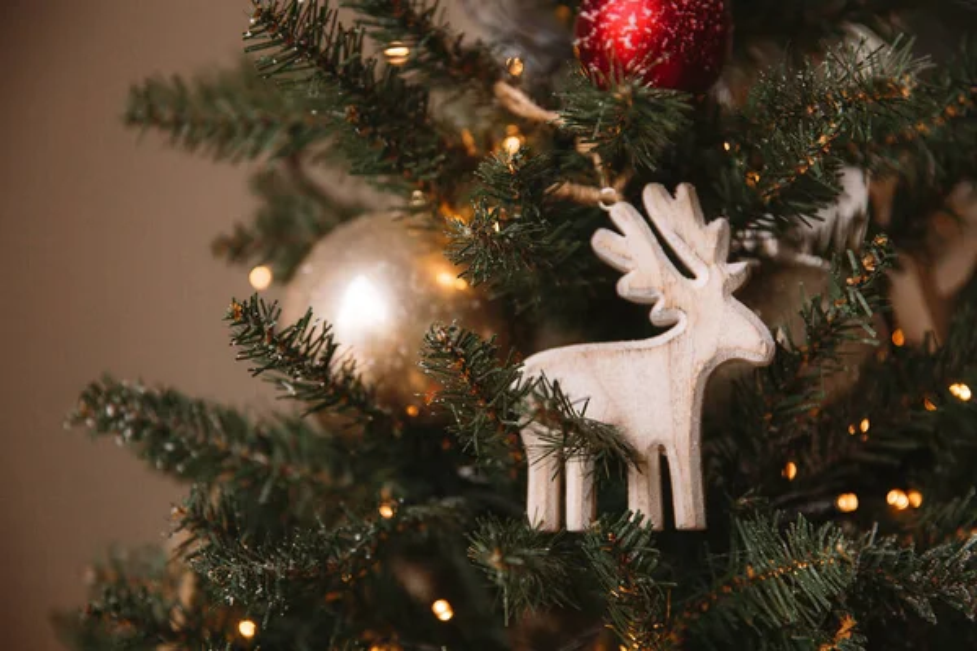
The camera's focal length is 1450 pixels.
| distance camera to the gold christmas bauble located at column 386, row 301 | 52.6 cm |
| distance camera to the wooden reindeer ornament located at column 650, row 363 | 46.0 cm |
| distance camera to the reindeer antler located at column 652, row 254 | 46.7 cm |
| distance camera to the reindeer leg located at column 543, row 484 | 46.2 cm |
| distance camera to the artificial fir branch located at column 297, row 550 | 47.5 cm |
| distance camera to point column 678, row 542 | 51.4 cm |
